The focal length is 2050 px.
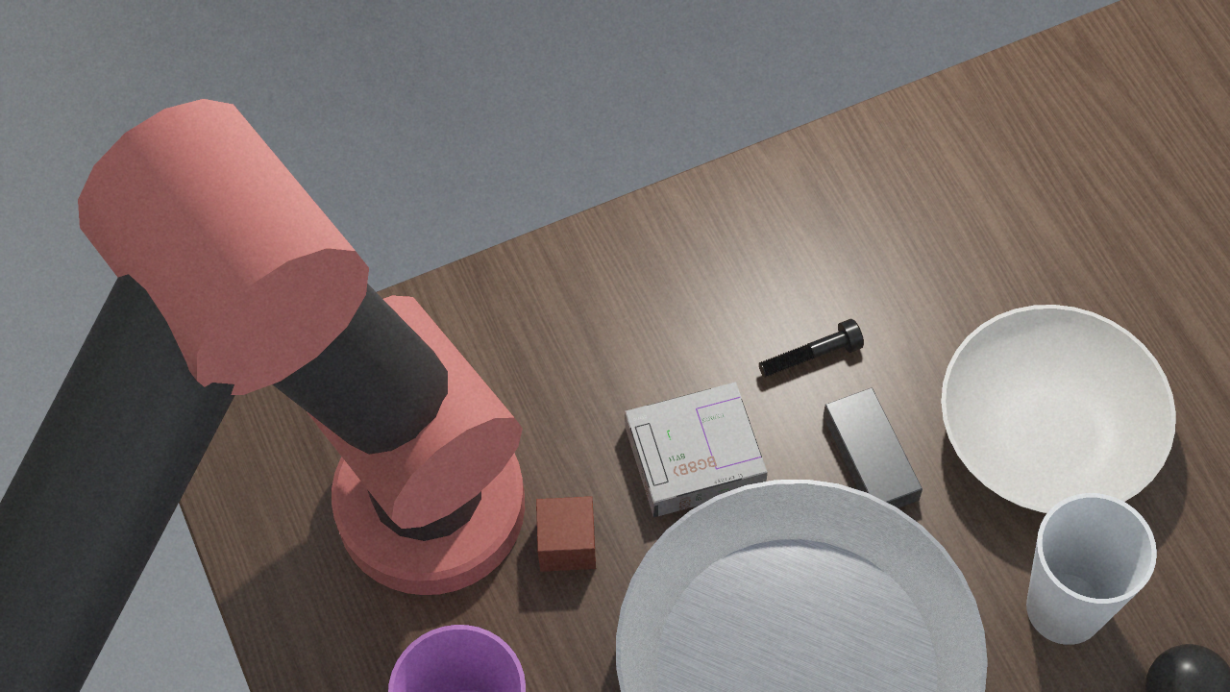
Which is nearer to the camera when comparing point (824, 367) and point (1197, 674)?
point (1197, 674)

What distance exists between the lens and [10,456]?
2.459m

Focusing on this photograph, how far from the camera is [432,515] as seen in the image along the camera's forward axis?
128.7 centimetres

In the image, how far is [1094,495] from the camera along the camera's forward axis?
130.0 centimetres

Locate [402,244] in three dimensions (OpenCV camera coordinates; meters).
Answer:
(-0.268, -0.128, 2.584)

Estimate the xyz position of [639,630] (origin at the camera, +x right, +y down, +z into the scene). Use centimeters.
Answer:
(1.6, 18.8, 135.1)

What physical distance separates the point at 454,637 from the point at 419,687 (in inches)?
1.87

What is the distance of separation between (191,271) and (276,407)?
1.682ft

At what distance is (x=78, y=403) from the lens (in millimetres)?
980

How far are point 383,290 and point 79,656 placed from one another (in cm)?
54.8

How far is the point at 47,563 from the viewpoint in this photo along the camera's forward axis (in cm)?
97.5

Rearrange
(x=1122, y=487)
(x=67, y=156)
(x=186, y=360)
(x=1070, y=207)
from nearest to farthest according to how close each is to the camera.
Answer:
(x=186, y=360), (x=1122, y=487), (x=1070, y=207), (x=67, y=156)

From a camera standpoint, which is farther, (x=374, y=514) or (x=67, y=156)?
(x=67, y=156)

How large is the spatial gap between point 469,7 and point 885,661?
1584 mm

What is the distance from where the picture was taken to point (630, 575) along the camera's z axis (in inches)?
55.04

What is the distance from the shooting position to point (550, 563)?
4.552 ft

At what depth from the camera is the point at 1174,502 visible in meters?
1.416
